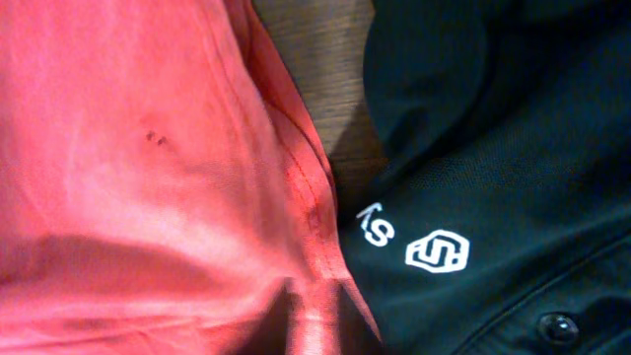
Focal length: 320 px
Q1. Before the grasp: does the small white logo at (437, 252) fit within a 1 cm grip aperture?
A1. no

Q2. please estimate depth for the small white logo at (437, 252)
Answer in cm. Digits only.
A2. 12.0

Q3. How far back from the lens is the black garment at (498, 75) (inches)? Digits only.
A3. 4.0

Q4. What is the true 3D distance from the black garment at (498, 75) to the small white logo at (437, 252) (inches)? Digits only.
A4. 2.6

